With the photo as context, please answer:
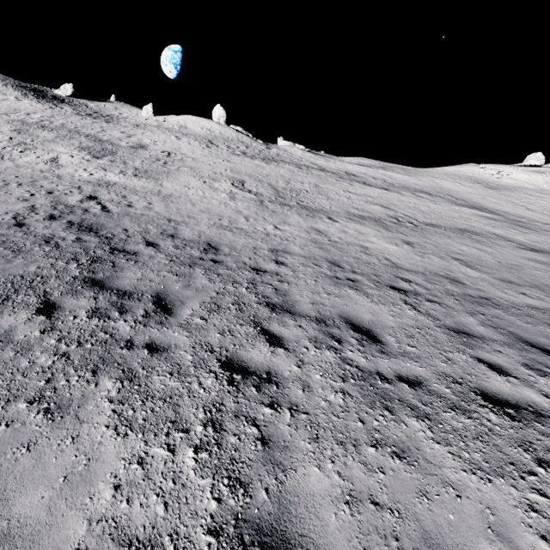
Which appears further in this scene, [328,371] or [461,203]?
[461,203]

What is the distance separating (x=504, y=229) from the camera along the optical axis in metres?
19.7

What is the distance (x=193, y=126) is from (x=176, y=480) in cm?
5148

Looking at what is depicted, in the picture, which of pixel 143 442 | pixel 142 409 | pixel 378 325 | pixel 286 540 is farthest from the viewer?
pixel 378 325

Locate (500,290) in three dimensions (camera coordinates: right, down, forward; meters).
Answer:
(7.45, 0.53, 9.09)

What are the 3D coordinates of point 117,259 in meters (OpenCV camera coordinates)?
(-4.22, -0.43, 7.35)

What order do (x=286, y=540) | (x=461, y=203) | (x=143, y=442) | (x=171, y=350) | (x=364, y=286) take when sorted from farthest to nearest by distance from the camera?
(x=461, y=203), (x=364, y=286), (x=171, y=350), (x=143, y=442), (x=286, y=540)

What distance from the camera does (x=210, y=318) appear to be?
5379 millimetres

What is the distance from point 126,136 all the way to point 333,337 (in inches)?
1420

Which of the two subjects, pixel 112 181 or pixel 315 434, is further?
pixel 112 181

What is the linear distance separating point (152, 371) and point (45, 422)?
1.21 meters

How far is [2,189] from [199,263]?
11480 millimetres

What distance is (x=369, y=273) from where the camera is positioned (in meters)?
8.99

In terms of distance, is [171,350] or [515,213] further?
[515,213]

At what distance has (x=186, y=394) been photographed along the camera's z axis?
144 inches

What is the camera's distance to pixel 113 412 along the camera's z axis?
328 centimetres

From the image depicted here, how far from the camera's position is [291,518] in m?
2.55

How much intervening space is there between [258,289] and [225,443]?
4.07 meters

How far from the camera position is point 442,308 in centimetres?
721

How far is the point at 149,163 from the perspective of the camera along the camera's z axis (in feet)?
72.3

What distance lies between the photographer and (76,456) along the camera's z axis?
2.77 m

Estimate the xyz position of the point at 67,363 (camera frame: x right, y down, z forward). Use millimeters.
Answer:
(-2923, 1241, 3873)

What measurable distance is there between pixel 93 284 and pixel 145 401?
369cm
